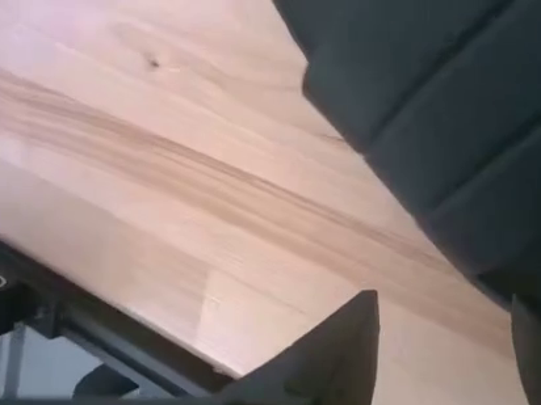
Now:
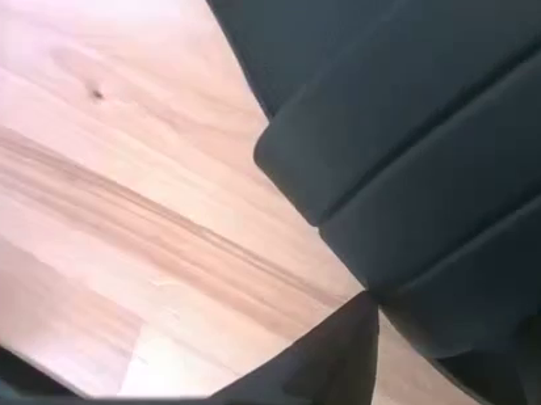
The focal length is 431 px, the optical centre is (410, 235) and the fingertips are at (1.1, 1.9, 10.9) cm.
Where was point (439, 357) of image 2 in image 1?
[477, 272]
